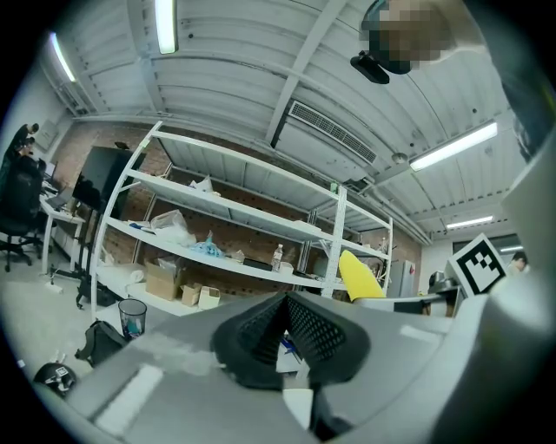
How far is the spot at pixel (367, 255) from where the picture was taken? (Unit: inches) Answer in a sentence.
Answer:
In this image, the depth of the spot at pixel (367, 255) is roughly 60.2 in.
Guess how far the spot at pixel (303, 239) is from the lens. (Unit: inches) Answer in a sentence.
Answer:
Looking through the camera, the spot at pixel (303, 239) is about 58.9 in away.
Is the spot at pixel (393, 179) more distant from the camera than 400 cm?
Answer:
nope
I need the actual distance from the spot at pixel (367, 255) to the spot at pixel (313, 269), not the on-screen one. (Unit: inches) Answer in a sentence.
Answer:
From the spot at pixel (367, 255) to the spot at pixel (313, 269) it is 30.2 in.
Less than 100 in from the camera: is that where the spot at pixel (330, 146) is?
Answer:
yep
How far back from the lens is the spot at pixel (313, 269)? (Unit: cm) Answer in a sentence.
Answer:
The camera sees the spot at pixel (313, 269) at a depth of 156.0 cm.
